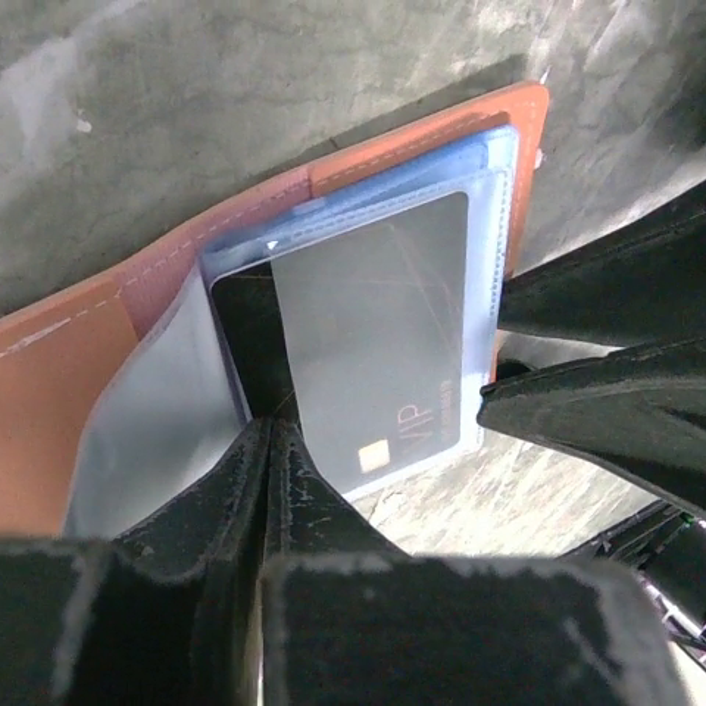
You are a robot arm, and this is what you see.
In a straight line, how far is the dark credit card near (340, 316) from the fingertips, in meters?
0.033 m
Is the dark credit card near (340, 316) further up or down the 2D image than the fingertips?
up
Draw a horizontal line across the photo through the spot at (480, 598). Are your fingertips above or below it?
above
